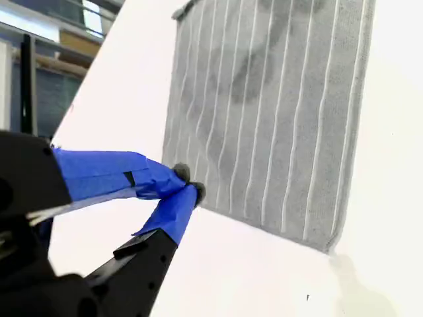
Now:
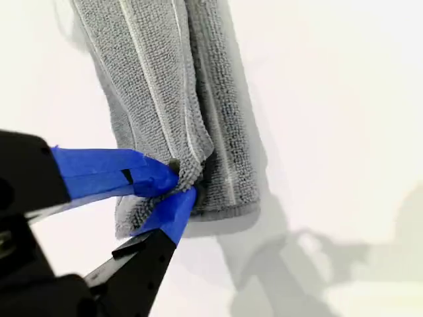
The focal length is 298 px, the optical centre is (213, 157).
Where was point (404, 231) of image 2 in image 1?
[366, 226]
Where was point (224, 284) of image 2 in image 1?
[265, 247]
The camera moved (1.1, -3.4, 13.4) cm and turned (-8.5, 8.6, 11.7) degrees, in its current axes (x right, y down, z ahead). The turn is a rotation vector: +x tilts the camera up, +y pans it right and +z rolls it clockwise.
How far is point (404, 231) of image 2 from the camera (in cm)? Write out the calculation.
Match in image 1: (366, 226)
Lens distortion: small
With the camera's turn undone = (366, 226) rotated by (8.5, -8.6, -11.7) degrees = (317, 153)
Disparity in x = 317 - 404 = -87 px
Pixels from centre = 317 - 213 = 104 px
Depth = (focal length · move right - pixels from centre · move ahead) / disparity = (298 · 1.1 - 104 · 13.4) / (-87) = (327.8 - 1393.6) / (-87) = -1065.8 / (-87) = 12.3 cm
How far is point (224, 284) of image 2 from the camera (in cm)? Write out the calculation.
Match in image 1: (265, 247)
Lens distortion: small
With the camera's turn undone = (265, 247) rotated by (8.5, -8.6, -11.7) degrees = (231, 192)
Disparity in y = 192 - 284 = -92 px
Pixels from centre = 192 - 157 = 35 px
Depth = (focal length · move down - pixels from centre · move ahead) / disparity = (298 · (-3.4) - 35 · 13.4) / (-92) = (-1013.2 - 469) / (-92) = -1482.2 / (-92) = 16.1 cm
